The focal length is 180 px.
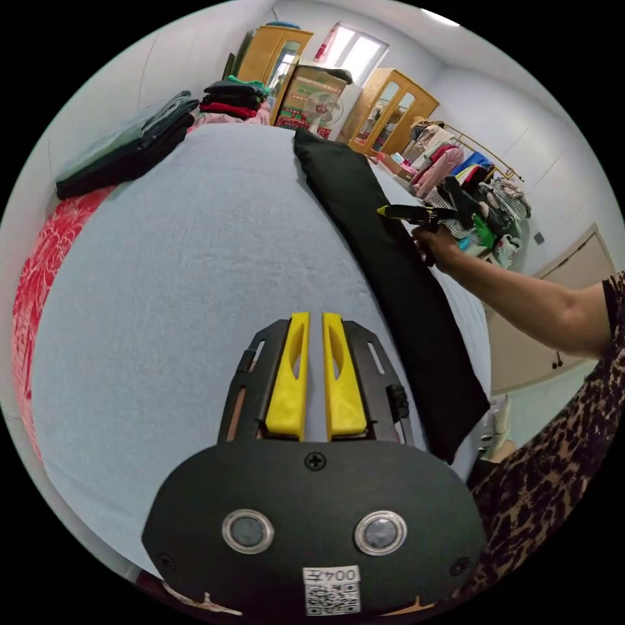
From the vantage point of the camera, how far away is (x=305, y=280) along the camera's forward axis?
274 mm

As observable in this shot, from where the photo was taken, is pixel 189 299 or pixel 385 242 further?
pixel 385 242

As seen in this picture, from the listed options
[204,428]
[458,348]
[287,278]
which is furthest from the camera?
[458,348]

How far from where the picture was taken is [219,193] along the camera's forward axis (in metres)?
0.29

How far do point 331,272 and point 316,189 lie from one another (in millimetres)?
257

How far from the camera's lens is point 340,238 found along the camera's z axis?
0.35m

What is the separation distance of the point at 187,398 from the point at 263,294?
16.0 centimetres

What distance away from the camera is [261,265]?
0.26 metres

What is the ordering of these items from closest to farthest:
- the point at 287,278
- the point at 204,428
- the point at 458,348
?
the point at 204,428 → the point at 287,278 → the point at 458,348

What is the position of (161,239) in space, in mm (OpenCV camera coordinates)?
(-241, -124, 211)

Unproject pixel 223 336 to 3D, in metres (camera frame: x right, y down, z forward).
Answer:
(-0.107, 0.022, 0.199)

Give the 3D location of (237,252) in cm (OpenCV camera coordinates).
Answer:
(-11.6, -9.8, 25.1)

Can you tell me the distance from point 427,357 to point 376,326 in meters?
0.12

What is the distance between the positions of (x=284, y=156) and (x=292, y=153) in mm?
53

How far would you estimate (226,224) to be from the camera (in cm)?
26.5

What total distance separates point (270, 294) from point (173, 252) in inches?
6.47

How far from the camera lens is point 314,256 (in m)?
0.30

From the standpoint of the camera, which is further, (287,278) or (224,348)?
(287,278)

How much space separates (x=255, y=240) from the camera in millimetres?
272

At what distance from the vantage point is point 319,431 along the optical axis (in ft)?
0.62

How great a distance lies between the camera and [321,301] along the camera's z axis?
26.8cm

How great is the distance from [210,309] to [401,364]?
0.29m

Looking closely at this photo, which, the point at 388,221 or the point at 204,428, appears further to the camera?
the point at 388,221
